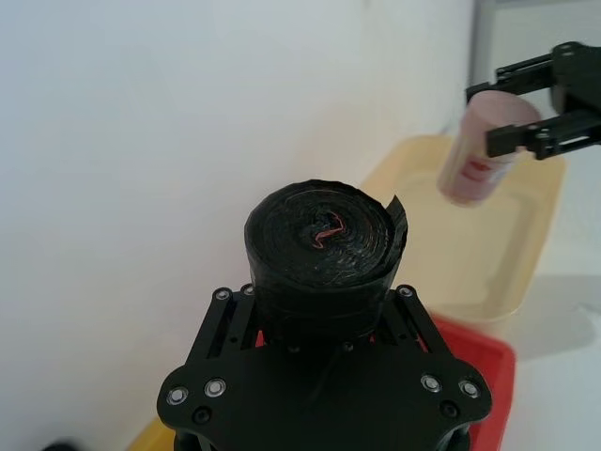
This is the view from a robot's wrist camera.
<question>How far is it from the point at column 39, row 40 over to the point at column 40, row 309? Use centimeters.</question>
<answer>15.9 centimeters</answer>
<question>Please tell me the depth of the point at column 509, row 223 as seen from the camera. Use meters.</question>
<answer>0.547 meters</answer>
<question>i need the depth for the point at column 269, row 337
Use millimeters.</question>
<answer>130 millimeters</answer>
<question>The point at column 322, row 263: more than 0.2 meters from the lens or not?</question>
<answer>no</answer>
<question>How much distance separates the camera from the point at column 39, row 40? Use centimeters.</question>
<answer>20.5 centimeters</answer>
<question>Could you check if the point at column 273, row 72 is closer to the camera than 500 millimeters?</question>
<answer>yes</answer>
